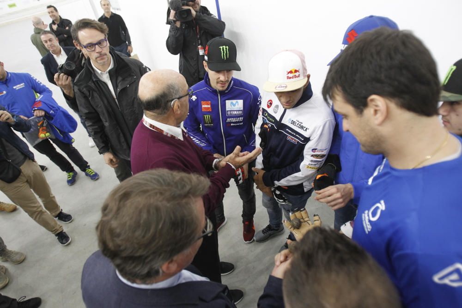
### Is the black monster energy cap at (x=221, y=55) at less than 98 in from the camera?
yes

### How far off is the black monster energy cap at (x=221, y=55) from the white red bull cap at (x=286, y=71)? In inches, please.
17.2 in

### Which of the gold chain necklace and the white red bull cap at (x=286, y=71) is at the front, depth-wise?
the gold chain necklace

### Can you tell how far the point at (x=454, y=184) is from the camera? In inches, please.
24.5 in

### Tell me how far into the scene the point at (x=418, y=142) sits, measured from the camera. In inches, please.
26.4 in

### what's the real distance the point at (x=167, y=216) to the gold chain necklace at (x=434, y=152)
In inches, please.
25.3 in

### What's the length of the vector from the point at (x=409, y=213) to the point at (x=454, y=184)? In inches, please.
4.3 in

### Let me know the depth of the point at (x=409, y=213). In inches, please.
25.6 in

